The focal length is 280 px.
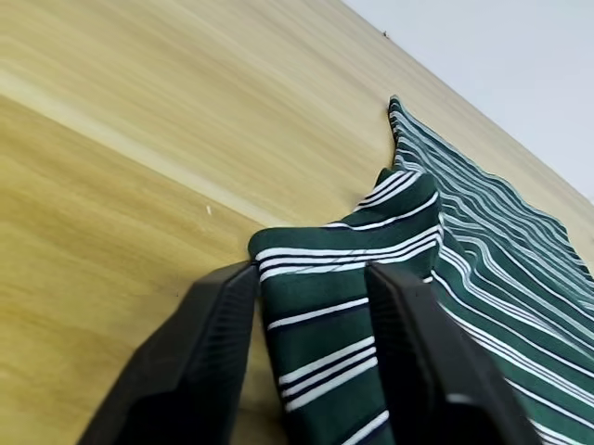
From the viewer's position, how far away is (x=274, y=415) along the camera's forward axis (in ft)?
0.278

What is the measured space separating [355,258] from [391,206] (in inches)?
2.15

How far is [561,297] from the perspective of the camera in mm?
256

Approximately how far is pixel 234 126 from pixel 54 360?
0.132 meters

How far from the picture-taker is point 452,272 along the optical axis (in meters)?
0.170

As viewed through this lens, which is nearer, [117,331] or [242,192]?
[117,331]

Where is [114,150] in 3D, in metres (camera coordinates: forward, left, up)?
(0.109, 0.072, 0.035)

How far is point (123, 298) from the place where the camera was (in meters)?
0.080

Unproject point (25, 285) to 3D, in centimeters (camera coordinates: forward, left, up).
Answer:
(7.0, 7.0, -1.1)

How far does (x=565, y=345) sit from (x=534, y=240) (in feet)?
0.511

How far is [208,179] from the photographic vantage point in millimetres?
124

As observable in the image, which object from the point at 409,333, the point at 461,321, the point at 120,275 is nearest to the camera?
the point at 409,333

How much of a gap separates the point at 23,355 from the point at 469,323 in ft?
0.594

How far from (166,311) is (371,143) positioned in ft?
0.711

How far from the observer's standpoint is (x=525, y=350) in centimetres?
16.7

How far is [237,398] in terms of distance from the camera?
0.079 m

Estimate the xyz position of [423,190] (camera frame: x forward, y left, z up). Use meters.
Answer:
(0.174, -0.076, 0.031)

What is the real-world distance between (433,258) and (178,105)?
0.160 m

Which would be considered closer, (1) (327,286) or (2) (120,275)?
(2) (120,275)

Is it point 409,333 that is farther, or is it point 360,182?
point 360,182

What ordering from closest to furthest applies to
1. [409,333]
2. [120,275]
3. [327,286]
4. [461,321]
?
[409,333] < [120,275] < [327,286] < [461,321]

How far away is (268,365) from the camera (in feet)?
0.295

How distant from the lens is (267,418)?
0.084 meters
